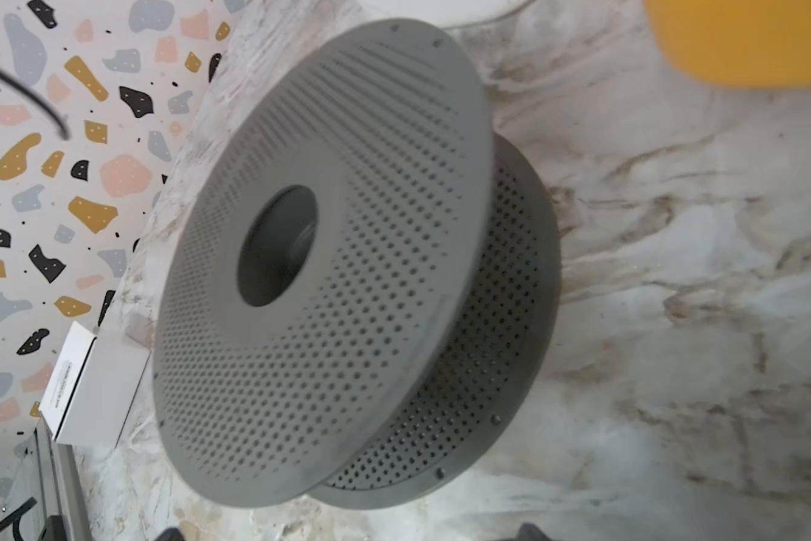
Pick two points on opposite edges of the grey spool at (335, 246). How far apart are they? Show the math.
True span: about 17.8 cm
Opposite edges: (199, 492), (451, 40)
Span in pixels = sqrt((451 - 199)^2 + (492 - 40)^2) = 518 px
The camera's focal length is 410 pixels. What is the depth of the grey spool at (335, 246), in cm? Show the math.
Distance from the camera = focal length * true span / span in pixels = 410 * 17.8 / 518 = 14.1 cm
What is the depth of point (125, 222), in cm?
57.6
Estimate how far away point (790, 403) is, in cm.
10.9
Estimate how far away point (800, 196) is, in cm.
12.0
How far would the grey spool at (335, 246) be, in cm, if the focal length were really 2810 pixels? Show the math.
Distance from the camera = focal length * true span / span in pixels = 2810 * 17.8 / 518 = 96.6 cm
